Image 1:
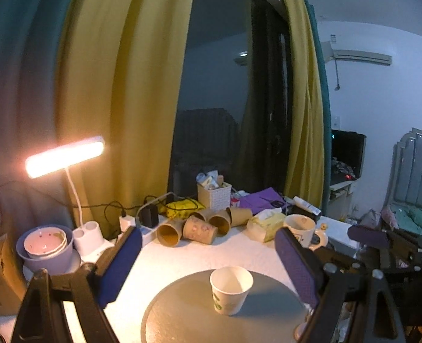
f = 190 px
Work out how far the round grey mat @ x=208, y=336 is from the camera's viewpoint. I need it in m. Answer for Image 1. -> Roughly 0.225 metres from the viewpoint.
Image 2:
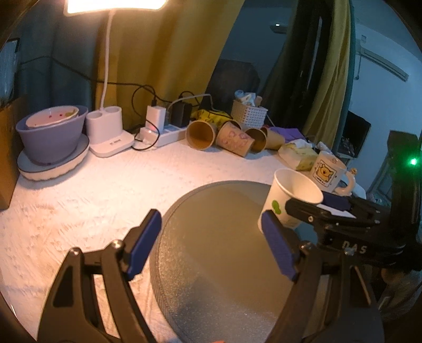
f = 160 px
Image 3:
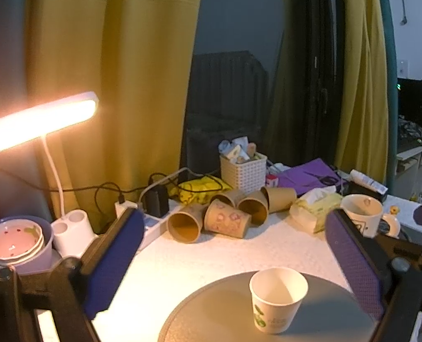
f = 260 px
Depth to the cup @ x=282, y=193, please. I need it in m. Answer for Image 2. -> 0.168 metres or so.
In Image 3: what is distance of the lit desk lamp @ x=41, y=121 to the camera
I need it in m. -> It's 0.248 metres away.
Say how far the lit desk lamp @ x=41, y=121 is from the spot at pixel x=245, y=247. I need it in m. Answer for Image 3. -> Best guess: 0.429 metres.
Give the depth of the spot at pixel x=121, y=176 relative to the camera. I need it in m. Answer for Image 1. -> Close to 0.481 metres.
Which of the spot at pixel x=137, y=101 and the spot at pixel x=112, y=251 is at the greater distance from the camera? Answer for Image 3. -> I think the spot at pixel x=137, y=101.
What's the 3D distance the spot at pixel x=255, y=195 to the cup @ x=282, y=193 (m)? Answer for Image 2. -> I'd say 0.116 metres.
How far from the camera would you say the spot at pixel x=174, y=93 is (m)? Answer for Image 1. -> Roughly 0.498 metres.
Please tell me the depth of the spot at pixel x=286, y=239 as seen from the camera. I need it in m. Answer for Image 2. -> I'd estimate 0.079 metres.
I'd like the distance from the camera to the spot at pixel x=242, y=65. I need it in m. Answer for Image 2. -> Around 0.703 metres.
